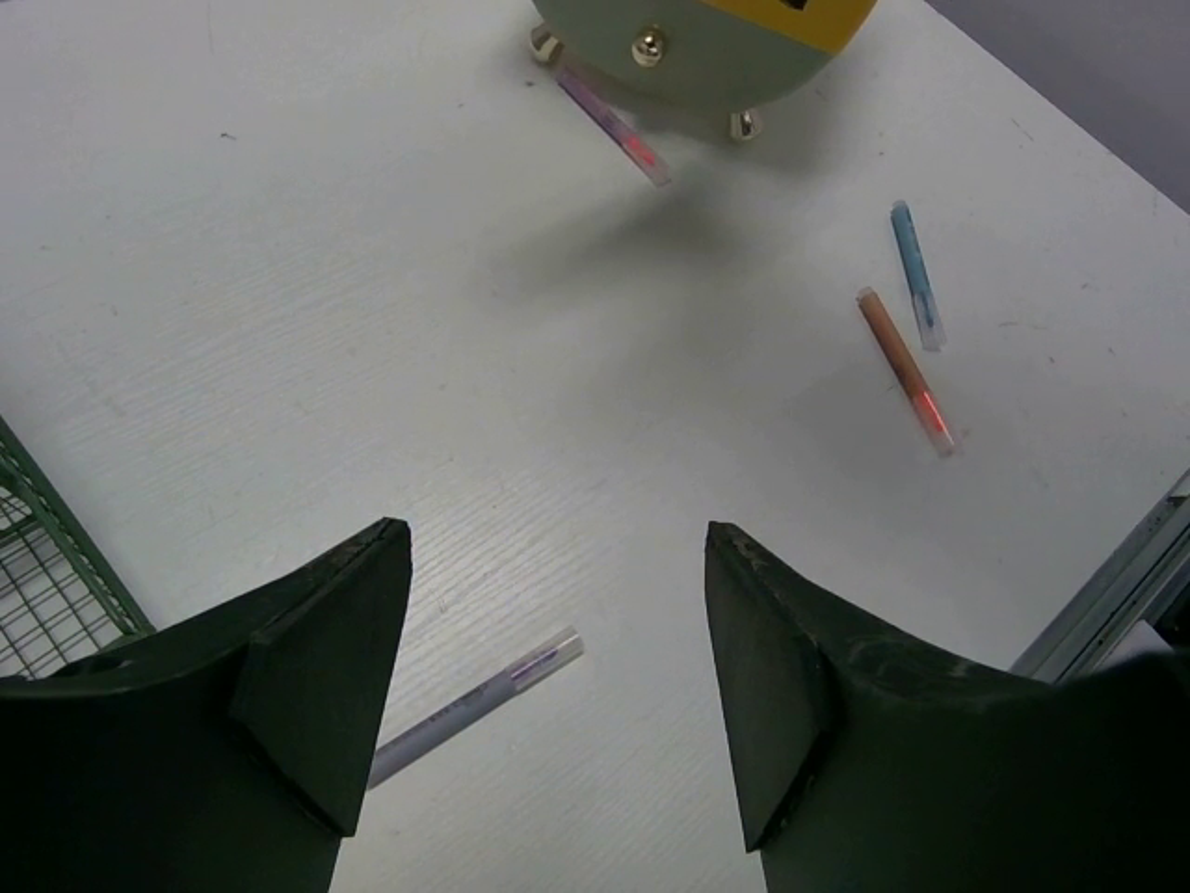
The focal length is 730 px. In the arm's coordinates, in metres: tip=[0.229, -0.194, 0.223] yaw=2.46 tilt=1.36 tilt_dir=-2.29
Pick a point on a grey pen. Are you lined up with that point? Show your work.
Grey pen: at (523, 674)
Spot straight below the gripper: (487, 697)
Gap right in the image ≈ 0.016 m
Gap up in the image ≈ 0.010 m
Image right, in the arm's axes = (cos(yaw), sin(yaw)) = (cos(2.46), sin(2.46)) = (-0.777, 0.630)
Image up, in the arm's axes = (-sin(yaw), cos(yaw)) = (-0.630, -0.777)
Move = gap right · image right + gap up · image up = 0.016 · (-0.777, 0.630) + 0.010 · (-0.630, -0.777) = (-0.019, 0.002) m
New position = tip + move = (0.229, -0.194) + (-0.019, 0.002) = (0.210, -0.192) m
Distance to move = √((-0.019)² + 0.002²) = 0.019 m
Lined up (within 0.02 m)? 0.019 < 0.02, so yes
